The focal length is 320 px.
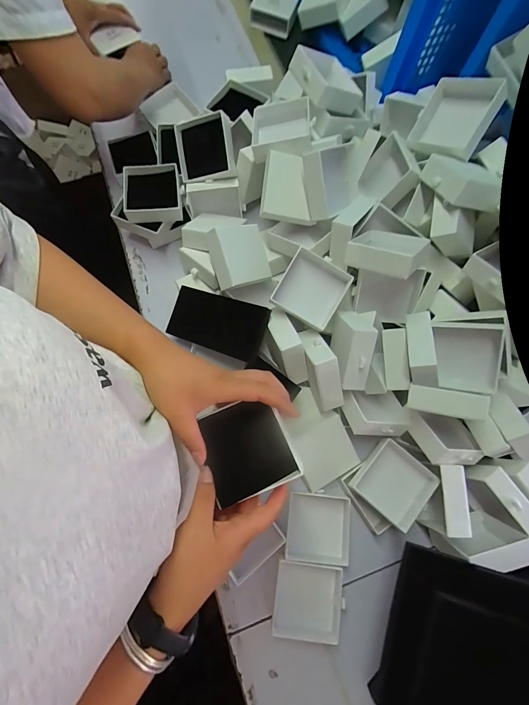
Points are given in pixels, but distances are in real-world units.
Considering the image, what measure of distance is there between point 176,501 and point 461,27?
932 mm

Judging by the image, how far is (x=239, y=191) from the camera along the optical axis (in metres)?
0.567

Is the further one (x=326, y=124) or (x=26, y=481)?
(x=326, y=124)

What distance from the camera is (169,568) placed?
0.258m

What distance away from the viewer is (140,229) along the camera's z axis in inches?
21.75

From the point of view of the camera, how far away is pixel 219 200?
0.573 metres

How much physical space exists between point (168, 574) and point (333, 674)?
358 millimetres

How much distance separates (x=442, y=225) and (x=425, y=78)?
46.8 cm

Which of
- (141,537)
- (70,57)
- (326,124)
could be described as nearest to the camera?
(141,537)

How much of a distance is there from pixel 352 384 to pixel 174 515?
0.281 metres

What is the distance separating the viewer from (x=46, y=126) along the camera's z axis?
122.0 cm

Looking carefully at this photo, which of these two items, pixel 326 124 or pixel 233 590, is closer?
pixel 233 590

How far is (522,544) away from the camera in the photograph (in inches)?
15.95

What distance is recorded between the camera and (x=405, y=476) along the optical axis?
1.533ft

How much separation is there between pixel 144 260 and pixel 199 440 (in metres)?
0.432

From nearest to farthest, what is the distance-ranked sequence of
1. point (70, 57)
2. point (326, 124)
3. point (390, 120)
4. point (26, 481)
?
point (26, 481) < point (70, 57) < point (326, 124) < point (390, 120)

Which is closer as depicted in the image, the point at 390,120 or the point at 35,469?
the point at 35,469

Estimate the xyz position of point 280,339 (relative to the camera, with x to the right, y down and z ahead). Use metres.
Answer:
(0.023, -0.019, 0.448)

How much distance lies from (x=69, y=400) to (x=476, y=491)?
579 millimetres

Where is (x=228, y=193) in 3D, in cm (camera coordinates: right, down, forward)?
(-6.3, -27.9, 55.9)

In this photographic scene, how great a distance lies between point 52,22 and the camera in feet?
1.249

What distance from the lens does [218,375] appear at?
11.63 inches

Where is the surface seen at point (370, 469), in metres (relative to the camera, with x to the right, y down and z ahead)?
(0.154, 0.169, 0.462)
